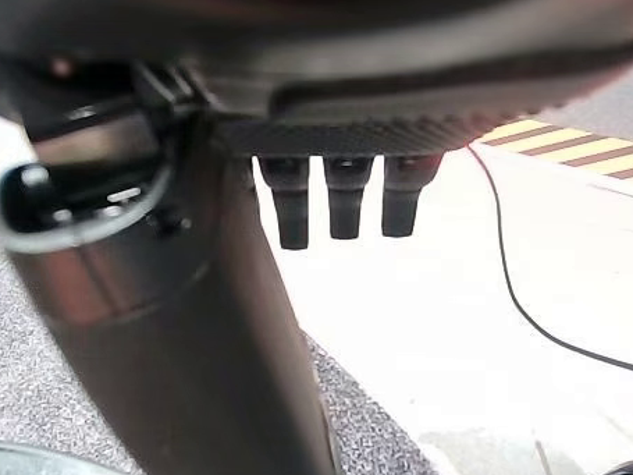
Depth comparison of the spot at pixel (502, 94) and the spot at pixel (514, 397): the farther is the spot at pixel (514, 397).
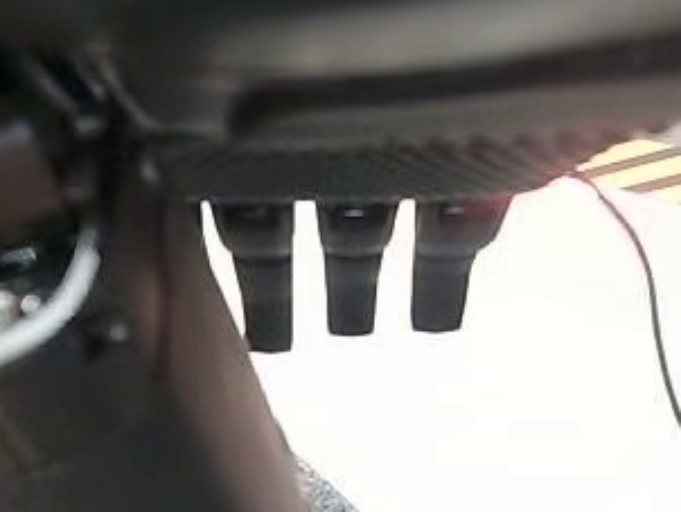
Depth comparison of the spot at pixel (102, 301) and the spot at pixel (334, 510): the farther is the spot at pixel (334, 510).
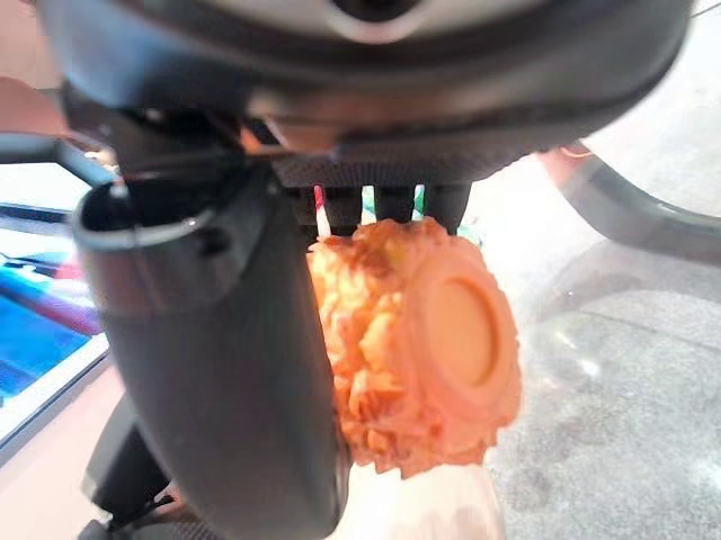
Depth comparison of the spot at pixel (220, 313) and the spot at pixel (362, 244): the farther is the spot at pixel (362, 244).
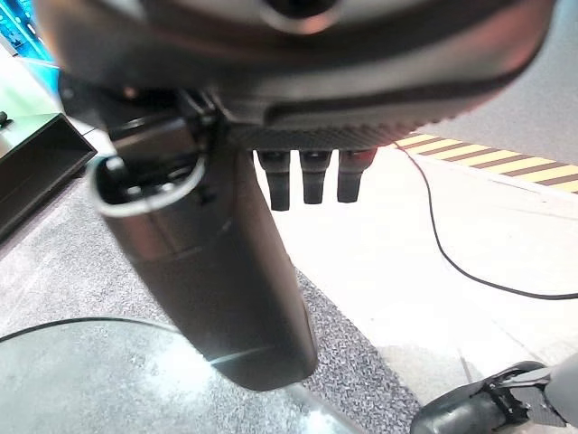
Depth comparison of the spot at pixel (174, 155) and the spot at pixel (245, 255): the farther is the spot at pixel (245, 255).
